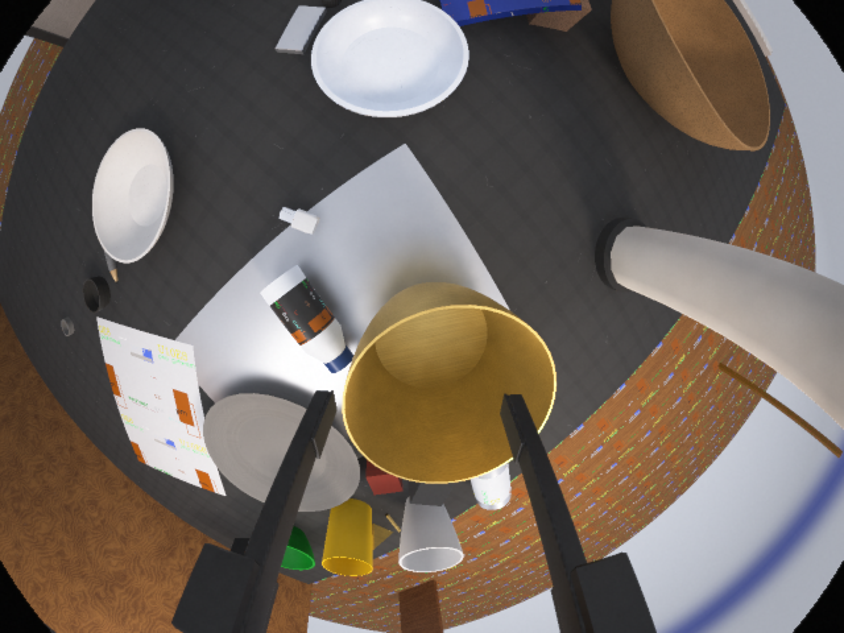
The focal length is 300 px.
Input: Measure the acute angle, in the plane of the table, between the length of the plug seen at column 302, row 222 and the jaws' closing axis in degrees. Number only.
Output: 24
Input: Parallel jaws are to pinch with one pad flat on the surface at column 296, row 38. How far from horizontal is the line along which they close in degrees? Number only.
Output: 90
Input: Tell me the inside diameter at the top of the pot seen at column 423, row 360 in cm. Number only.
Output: 14.8
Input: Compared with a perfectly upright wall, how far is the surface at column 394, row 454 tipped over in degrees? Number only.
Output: 2
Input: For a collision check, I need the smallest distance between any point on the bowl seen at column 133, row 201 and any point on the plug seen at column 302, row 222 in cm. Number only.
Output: 12.1
